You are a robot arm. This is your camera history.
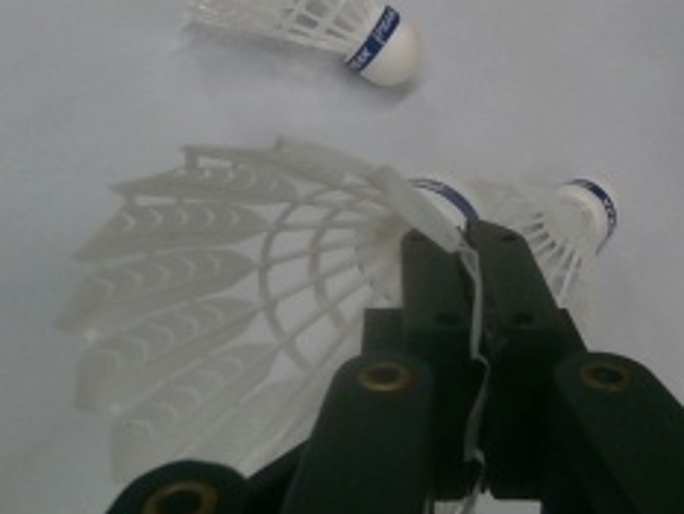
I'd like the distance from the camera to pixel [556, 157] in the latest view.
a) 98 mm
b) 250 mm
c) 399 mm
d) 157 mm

b

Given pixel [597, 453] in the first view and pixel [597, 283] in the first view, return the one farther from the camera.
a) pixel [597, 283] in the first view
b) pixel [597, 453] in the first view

a

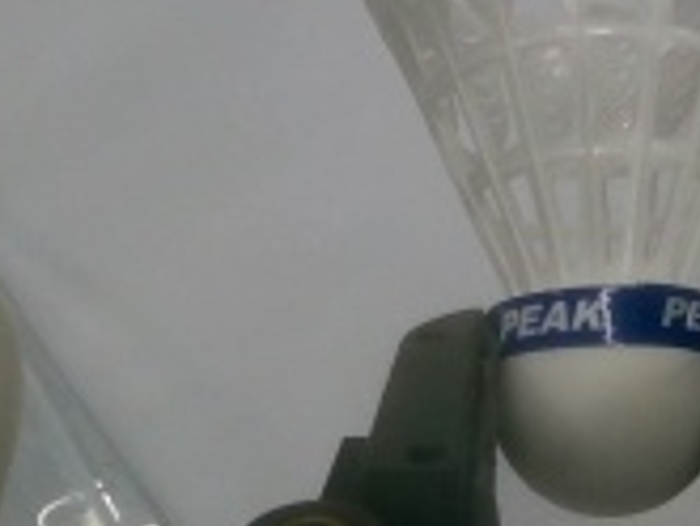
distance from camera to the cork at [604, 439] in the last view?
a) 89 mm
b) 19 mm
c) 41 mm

a

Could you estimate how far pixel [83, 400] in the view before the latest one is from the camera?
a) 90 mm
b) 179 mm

b

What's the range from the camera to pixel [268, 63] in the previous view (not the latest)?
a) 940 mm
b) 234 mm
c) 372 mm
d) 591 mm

b

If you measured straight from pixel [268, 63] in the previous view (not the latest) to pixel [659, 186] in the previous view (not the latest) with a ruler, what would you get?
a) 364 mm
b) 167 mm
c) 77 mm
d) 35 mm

b

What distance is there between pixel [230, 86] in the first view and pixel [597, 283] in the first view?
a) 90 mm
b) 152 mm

b

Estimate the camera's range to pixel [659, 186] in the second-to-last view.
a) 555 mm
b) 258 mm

b

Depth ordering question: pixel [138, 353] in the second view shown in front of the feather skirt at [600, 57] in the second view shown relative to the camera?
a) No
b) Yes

a

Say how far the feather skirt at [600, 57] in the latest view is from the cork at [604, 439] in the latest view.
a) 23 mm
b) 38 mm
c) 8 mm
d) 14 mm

b

